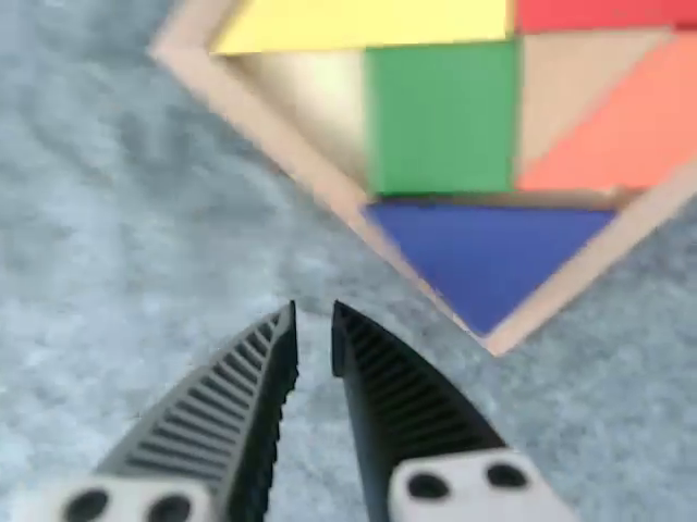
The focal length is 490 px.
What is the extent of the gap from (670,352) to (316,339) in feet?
0.34

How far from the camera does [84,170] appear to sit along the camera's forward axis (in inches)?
5.13

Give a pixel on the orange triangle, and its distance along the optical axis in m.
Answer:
[611,141], 0.116 m

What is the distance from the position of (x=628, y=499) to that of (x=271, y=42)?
0.18 meters

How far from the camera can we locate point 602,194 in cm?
12.2

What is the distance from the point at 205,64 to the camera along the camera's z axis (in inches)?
4.42

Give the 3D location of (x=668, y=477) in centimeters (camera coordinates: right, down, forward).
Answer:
(10.7, 7.2, 16.0)

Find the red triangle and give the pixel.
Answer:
(611, 12)

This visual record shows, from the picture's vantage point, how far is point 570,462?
6.17 inches

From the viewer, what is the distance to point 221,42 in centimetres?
11.1

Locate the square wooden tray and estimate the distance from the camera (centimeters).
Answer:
(273, 148), 12.0 centimeters

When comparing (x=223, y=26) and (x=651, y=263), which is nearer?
(x=223, y=26)

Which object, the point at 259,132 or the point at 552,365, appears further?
the point at 552,365

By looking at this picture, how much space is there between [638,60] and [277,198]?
0.294 ft

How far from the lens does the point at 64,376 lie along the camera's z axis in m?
0.16

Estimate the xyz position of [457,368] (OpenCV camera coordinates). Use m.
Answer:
(0.035, 0.033, 0.145)

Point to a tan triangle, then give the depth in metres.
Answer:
(577, 88), 0.113 metres

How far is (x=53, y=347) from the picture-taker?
0.498 feet

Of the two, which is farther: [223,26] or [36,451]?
[36,451]

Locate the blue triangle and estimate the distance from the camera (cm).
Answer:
[490,250], 12.6 cm

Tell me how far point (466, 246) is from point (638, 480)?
10.5 centimetres

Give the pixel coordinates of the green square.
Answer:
(441, 114)

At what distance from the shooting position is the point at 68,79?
0.12 meters
